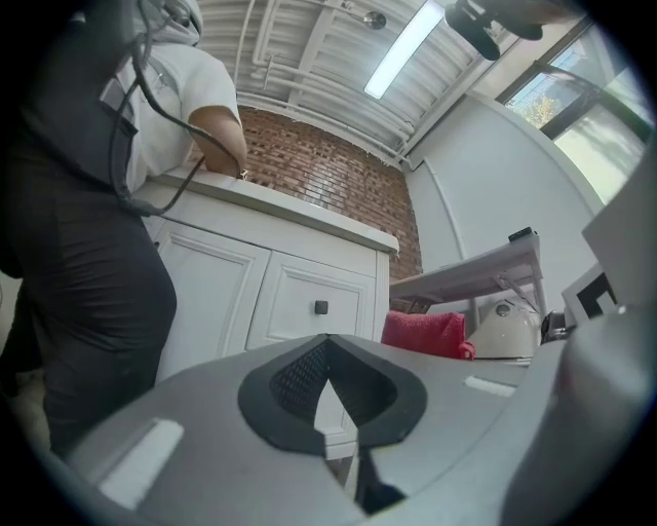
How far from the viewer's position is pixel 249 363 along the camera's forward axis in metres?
0.07

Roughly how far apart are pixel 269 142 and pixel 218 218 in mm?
1202

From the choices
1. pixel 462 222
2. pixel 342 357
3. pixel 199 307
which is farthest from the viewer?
pixel 462 222

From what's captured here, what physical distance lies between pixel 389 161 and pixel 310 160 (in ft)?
4.07

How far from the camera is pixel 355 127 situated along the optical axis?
1628 millimetres

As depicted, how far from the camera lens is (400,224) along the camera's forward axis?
137.8cm

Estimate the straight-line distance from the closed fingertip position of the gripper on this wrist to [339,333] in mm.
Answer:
259

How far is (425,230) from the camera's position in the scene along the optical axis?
137.2 centimetres

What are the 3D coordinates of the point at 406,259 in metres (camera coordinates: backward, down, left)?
(-1.250, -0.017, -0.666)

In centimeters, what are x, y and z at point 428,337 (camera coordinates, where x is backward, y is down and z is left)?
(-11.0, 6.4, -8.4)

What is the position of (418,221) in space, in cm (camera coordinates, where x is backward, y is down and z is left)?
(-148.3, -42.4, -95.1)

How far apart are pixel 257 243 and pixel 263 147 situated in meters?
1.18

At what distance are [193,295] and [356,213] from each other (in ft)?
3.74

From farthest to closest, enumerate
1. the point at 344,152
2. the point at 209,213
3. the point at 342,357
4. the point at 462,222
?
the point at 344,152 → the point at 462,222 → the point at 209,213 → the point at 342,357

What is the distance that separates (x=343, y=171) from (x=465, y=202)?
3.662ft

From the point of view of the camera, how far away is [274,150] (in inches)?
41.79

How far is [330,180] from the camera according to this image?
1.18 m

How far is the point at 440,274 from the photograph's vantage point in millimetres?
521

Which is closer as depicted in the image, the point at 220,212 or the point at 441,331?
the point at 441,331

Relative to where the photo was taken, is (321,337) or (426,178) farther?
(426,178)

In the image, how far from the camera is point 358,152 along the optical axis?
154.3cm

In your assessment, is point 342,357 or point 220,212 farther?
point 220,212

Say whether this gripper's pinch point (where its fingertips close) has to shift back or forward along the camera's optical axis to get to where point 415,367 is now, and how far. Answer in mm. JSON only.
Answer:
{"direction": "back", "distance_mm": 49}

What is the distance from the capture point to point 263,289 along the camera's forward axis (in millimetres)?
312

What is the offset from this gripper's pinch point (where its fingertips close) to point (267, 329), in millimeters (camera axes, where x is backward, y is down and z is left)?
(-179, 85, 132)

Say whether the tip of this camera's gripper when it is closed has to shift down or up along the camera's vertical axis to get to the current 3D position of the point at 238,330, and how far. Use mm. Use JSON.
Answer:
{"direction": "down", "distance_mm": 83}

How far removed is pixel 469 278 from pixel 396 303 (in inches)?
23.42
